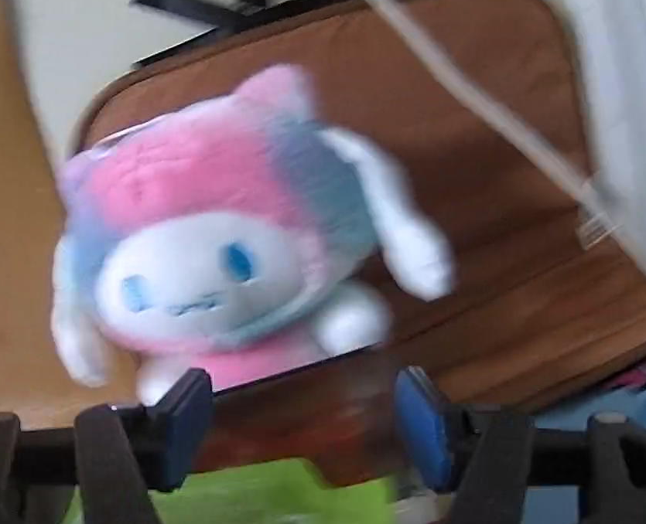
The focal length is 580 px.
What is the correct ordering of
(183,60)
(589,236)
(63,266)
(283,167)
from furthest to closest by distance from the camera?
(589,236)
(183,60)
(63,266)
(283,167)

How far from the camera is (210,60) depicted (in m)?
0.325

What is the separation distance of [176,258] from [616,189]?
12.39 inches

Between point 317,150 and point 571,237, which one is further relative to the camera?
point 571,237

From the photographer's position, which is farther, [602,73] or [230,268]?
[602,73]

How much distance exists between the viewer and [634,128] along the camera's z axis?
14.06 inches

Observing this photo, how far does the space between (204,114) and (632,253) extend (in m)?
0.301

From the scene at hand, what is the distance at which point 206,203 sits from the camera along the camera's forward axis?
0.771 feet

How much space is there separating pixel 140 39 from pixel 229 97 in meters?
0.130

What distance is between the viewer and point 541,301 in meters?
0.355

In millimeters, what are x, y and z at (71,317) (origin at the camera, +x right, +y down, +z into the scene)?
(-130, 29, 276)

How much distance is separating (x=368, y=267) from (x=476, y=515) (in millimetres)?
217

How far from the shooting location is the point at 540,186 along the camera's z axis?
37.5 centimetres

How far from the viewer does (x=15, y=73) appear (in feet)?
1.066

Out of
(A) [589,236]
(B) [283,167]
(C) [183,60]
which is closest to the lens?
(B) [283,167]

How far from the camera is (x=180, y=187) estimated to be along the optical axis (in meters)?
0.237

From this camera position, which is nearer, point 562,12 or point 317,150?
point 317,150

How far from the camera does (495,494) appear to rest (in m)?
0.069

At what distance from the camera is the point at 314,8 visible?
0.333 meters

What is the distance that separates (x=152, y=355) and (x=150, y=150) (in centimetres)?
10.7

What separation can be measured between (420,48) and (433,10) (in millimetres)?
32

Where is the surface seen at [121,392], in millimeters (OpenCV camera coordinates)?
(-139, 91, 374)

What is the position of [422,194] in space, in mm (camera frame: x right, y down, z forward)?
(64, -43, 365)
